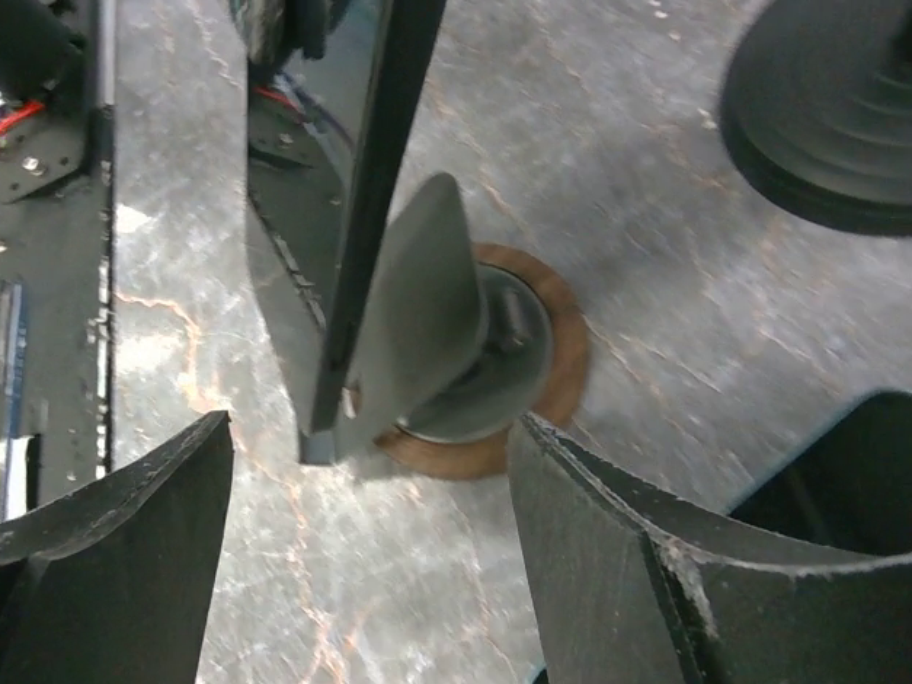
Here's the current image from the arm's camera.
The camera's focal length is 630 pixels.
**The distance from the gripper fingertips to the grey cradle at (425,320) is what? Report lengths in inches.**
2.0 inches

